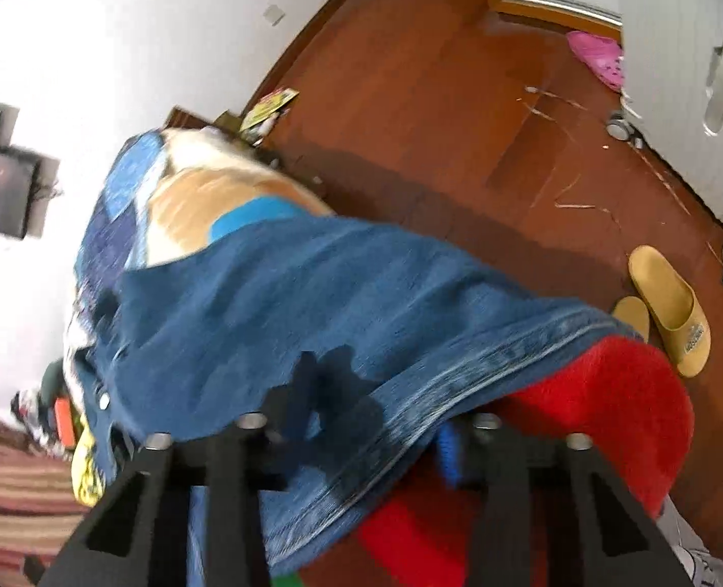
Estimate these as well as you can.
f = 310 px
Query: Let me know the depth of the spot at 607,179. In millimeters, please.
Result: Roughly 475 mm.
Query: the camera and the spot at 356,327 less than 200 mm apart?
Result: Yep
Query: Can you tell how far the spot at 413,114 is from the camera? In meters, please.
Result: It's 0.793 m away.
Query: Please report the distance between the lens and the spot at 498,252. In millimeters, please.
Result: Estimated at 618 mm.
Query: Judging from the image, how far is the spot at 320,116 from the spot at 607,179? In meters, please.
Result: approx 0.975 m
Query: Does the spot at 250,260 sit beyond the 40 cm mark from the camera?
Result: Nope
